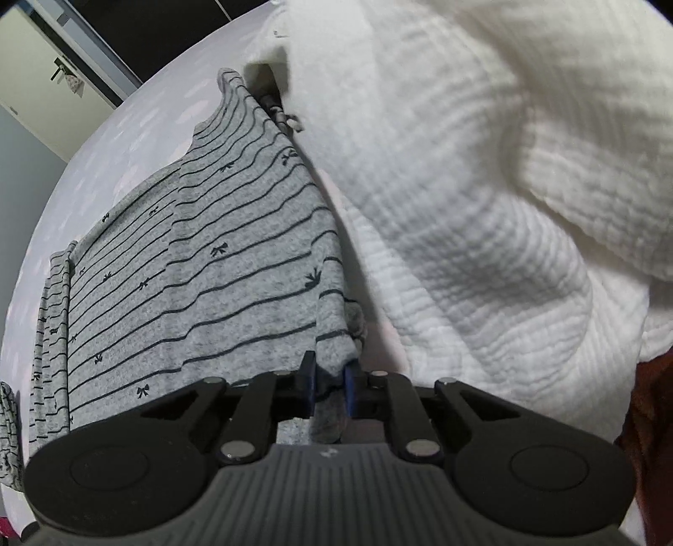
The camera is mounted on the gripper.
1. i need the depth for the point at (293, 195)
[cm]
Around 23.3 cm.
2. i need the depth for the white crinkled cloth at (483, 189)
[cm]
Around 7.0 cm.
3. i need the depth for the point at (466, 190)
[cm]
Around 7.0 cm.
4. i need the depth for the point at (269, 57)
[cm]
Around 22.7 cm.
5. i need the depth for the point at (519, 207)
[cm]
Around 7.6 cm.
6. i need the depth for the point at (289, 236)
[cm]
Around 22.2 cm.
